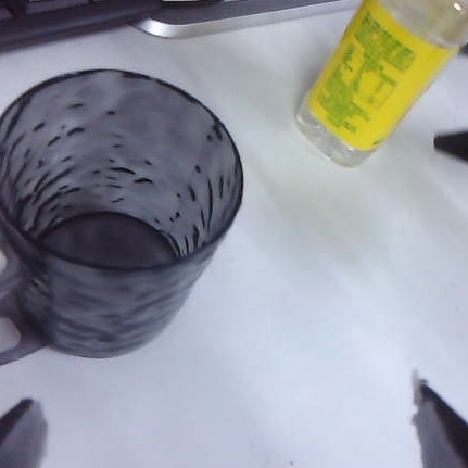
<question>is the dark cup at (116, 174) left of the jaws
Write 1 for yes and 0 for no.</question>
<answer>1</answer>
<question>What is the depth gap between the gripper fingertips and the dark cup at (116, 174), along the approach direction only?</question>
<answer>Approx. 14.1 centimeters.</answer>
